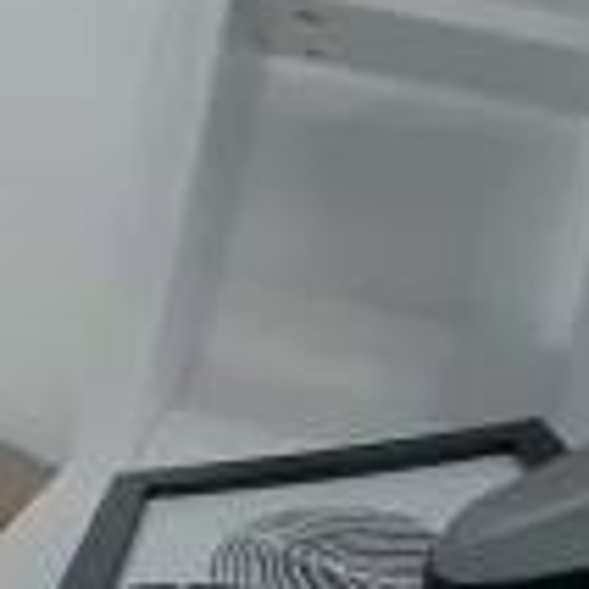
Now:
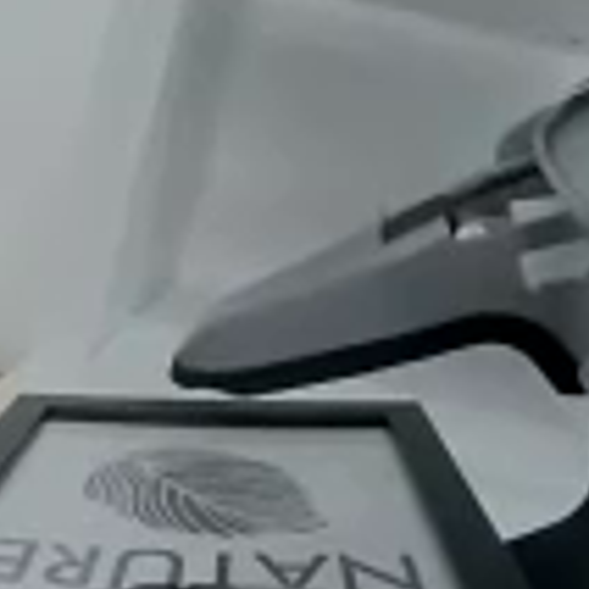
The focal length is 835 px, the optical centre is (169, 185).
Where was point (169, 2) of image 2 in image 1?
[194, 111]
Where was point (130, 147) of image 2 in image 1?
[162, 256]
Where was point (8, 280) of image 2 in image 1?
[40, 364]
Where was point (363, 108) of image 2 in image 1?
[386, 181]
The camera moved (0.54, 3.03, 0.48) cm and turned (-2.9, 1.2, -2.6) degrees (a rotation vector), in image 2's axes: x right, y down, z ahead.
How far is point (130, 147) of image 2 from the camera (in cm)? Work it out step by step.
Same point in image 1: (162, 256)
Lens distortion: small
Corrected for the turn = (162, 256) rotated by (2.9, -1.2, 2.6) degrees = (142, 213)
Parallax in y = 213 - 147 = 66 px
Pixels from centre = 213 - 185 = 28 px
Depth = (focal length × move down - pixels from centre × move ahead) / parallax = (835 × 3.03 - 28 × 0.48) / 66 = (2530.05 - 13.44) / 66 = 2516.61 / 66 = 38.1 cm
